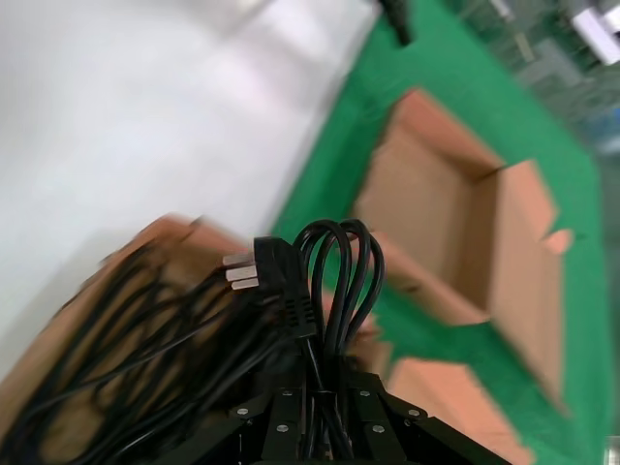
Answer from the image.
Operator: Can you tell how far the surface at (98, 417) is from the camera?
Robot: I'd estimate 25 cm.
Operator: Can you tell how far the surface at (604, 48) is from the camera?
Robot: I'd estimate 397 cm.
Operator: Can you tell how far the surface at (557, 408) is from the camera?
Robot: I'd estimate 50 cm.
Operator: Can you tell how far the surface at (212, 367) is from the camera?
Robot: I'd estimate 28 cm.
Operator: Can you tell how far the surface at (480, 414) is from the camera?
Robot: I'd estimate 37 cm.
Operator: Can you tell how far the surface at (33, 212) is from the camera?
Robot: I'd estimate 28 cm.
